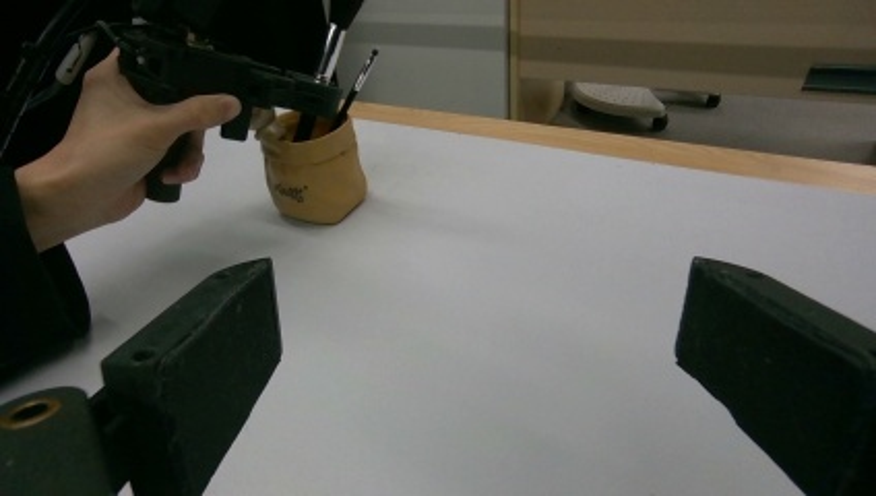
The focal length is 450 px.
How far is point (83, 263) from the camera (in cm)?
37.1
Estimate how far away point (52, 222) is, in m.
0.267
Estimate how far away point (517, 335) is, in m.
0.268
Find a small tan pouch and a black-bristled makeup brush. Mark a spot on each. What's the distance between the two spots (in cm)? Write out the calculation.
Small tan pouch: pixel (315, 176), depth ~ 35.3 cm
Black-bristled makeup brush: pixel (339, 23), depth ~ 33.9 cm
Offset across the image ~ 11.6 cm
Depth offset = 35.3 - 33.9 = 1.4 cm
Distance = sqrt(offset across the image**2 + depth offset**2) = sqrt(11.6**2 + 1.4**2) = 11.7 cm
